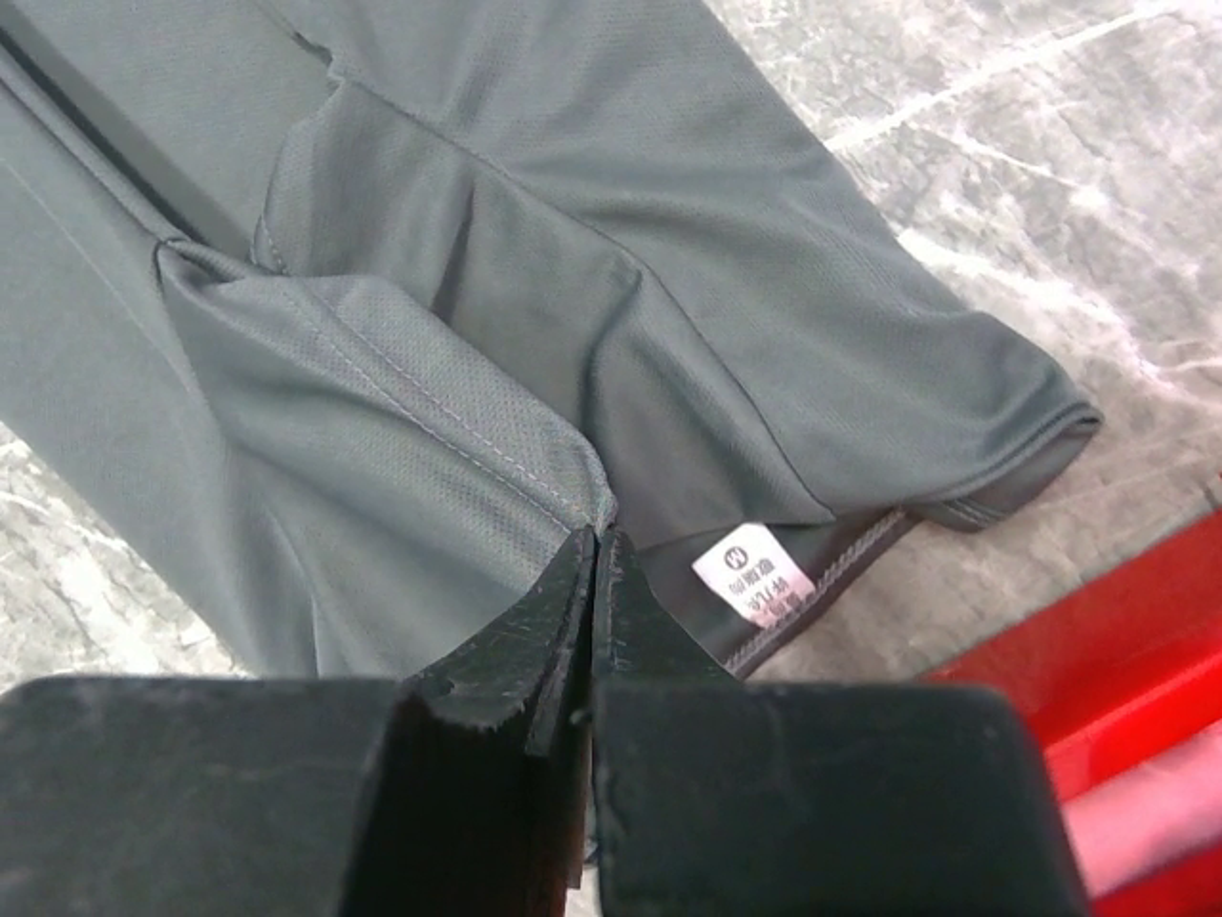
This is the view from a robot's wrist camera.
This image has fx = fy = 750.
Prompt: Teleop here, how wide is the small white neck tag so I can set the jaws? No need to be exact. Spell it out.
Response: Three centimetres

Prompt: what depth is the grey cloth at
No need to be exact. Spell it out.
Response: Nineteen centimetres

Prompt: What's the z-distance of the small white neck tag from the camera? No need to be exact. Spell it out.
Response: Twenty-two centimetres

